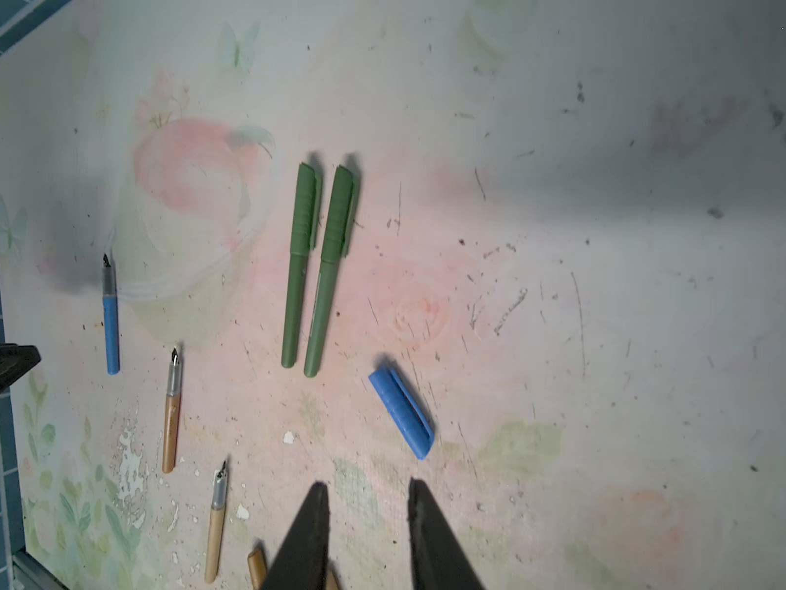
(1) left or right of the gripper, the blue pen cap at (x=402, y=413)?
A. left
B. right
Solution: B
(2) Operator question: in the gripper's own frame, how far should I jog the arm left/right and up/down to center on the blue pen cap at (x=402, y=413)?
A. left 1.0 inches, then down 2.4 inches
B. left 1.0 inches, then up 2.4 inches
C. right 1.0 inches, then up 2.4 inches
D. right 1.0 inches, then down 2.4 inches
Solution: D
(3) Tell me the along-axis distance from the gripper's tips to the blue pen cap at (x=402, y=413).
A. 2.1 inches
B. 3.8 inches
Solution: B
